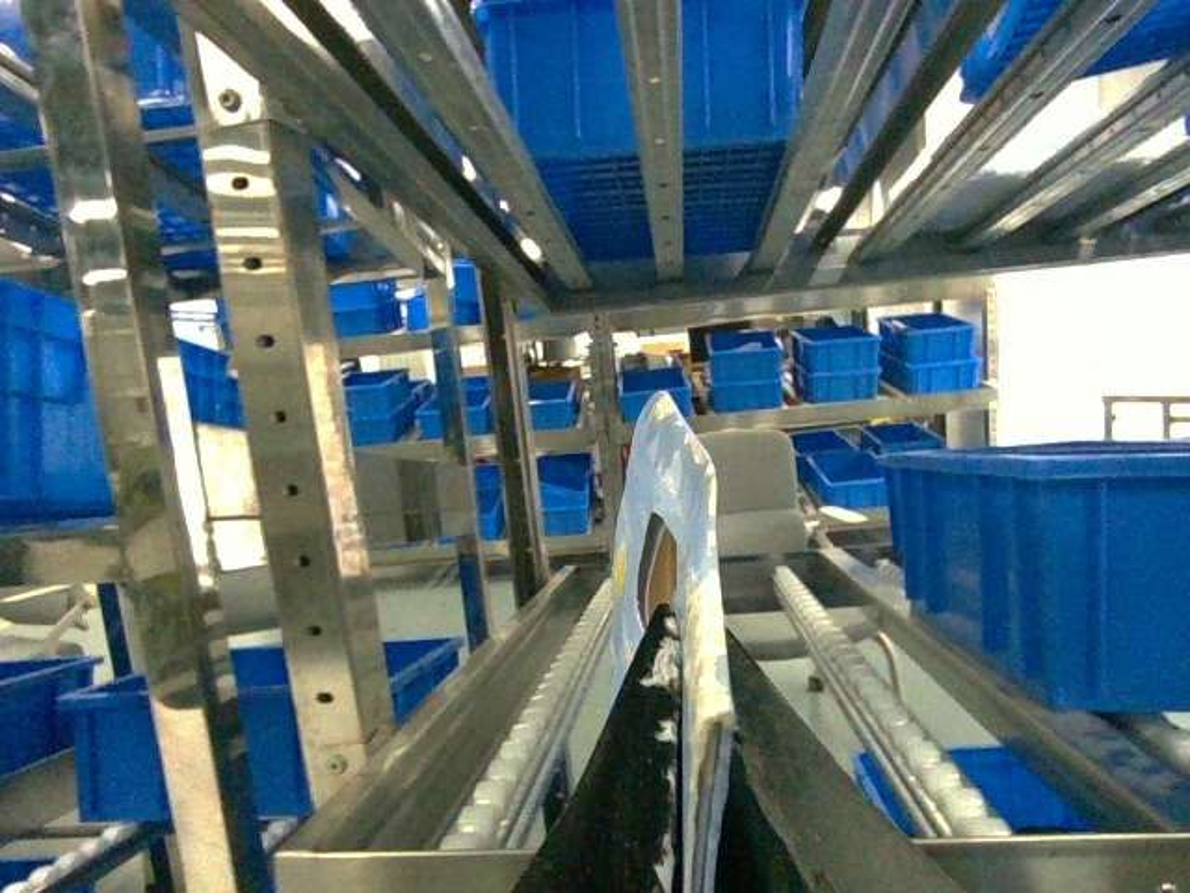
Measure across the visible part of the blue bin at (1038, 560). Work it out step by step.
Actual size ≈ 18.0 cm
Endpoints: (1036, 448), (1041, 699)
Size in pixels = √((1041 − 1036)² + (699 − 448)²) = 251 px
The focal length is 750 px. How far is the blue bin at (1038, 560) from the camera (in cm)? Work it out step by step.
Depth = focal length × actual size / size in pixels = 750 × 18.0 / 251 = 53.8 cm
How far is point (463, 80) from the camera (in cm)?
54.6
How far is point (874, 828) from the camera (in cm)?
6.2
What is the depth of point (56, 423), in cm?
58.2
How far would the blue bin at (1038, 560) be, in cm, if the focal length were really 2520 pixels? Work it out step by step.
Depth = focal length × actual size / size in pixels = 2520 × 18.0 / 251 = 180.7 cm
